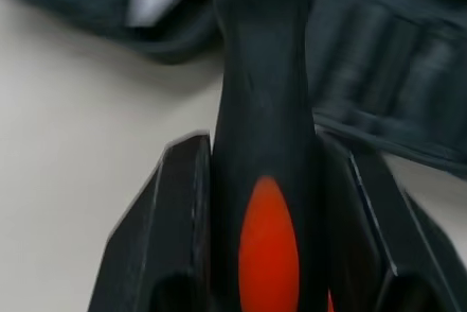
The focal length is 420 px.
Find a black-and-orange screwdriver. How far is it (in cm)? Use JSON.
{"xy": [267, 223], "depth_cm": 7.1}
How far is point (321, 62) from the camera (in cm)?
19.0
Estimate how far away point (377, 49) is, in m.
0.19
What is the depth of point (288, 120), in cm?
7.9
